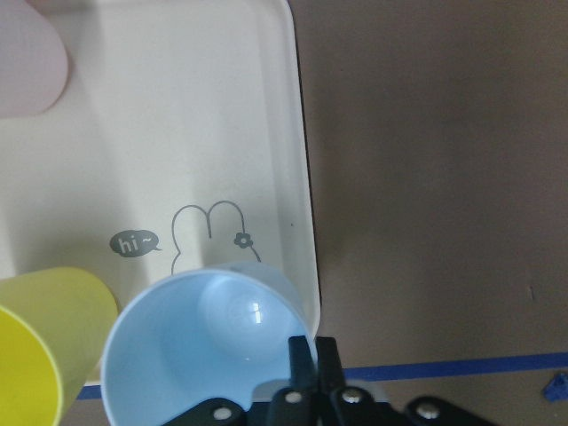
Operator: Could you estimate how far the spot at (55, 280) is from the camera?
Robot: About 20.5 cm
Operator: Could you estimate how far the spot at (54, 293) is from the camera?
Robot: About 19.2 cm
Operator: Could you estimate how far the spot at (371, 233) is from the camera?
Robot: About 23.9 cm
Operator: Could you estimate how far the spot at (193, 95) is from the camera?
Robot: About 22.4 cm
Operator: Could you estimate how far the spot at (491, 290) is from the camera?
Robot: About 24.4 cm
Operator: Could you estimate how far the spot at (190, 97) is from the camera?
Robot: About 22.5 cm
